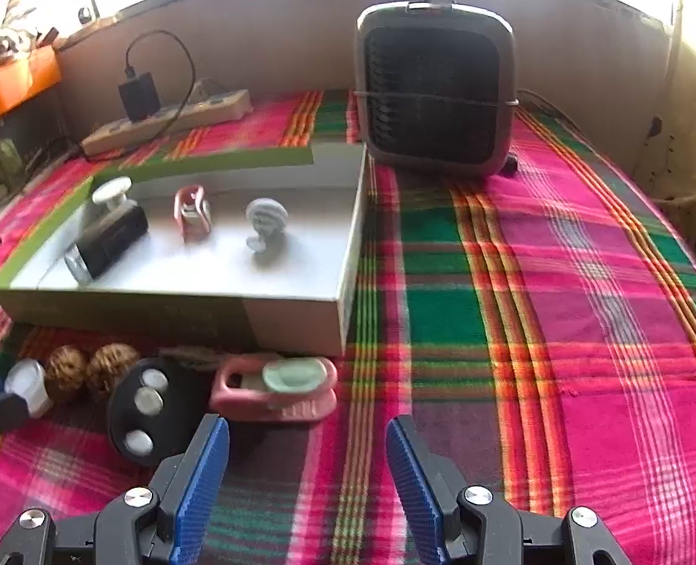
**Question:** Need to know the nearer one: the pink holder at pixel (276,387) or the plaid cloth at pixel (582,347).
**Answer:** The closer one is the pink holder.

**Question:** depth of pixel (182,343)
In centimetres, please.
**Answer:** The camera is 16.9 centimetres from pixel (182,343).

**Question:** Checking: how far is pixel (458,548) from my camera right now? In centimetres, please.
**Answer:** 6.0 centimetres, roughly.

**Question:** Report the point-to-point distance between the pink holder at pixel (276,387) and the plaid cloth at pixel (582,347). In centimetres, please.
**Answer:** About 14.4 centimetres, straight-line.

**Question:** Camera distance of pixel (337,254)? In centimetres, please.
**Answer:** The camera is 20.9 centimetres from pixel (337,254).

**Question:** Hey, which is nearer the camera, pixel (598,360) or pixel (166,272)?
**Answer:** Closer: pixel (598,360)

